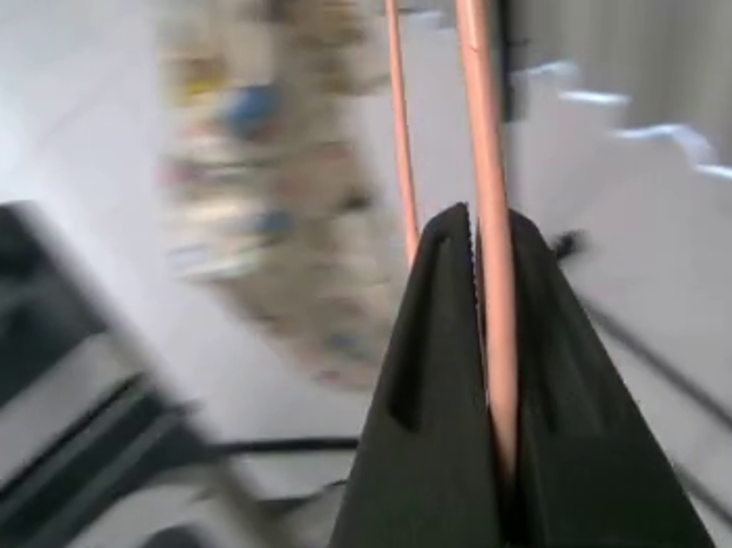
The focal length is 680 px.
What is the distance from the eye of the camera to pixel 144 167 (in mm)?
1843

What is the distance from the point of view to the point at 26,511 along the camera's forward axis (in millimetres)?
451

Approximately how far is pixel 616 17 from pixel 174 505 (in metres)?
1.50

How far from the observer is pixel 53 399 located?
477mm

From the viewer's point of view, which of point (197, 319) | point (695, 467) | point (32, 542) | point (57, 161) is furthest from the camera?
point (57, 161)

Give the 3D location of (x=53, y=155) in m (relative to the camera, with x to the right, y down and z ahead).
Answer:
(-0.875, -0.337, 1.943)

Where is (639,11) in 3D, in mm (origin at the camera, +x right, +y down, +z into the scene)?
(610, -588, 1432)

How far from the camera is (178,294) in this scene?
154.9 centimetres

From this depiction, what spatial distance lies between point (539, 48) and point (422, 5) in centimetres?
45.7

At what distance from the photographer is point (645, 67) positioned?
59.48 inches

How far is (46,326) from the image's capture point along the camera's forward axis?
1.695 feet

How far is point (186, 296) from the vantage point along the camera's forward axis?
1.54 m

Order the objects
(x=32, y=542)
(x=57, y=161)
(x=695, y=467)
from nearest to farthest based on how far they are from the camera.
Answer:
1. (x=32, y=542)
2. (x=695, y=467)
3. (x=57, y=161)

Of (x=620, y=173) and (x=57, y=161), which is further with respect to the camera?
(x=57, y=161)

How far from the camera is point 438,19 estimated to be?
6.645 ft

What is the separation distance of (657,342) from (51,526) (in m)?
1.12

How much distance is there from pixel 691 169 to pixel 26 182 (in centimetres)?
172.9

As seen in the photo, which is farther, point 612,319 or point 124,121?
point 124,121

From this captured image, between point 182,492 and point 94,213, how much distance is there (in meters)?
1.48

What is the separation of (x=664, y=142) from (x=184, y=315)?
1.20m

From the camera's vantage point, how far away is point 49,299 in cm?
53.2

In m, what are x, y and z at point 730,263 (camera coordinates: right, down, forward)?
(0.760, -0.022, 1.346)

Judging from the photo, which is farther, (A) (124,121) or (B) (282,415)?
(A) (124,121)
